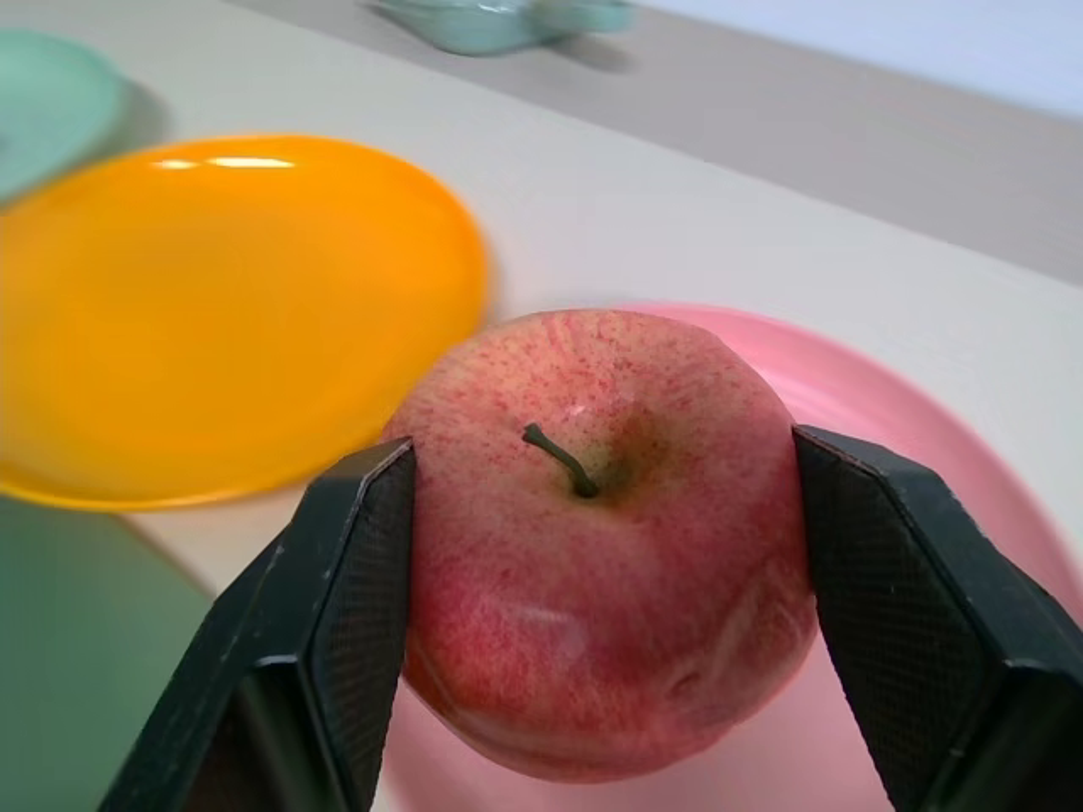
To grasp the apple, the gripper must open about 0.053 m.
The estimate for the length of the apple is 0.075 m.
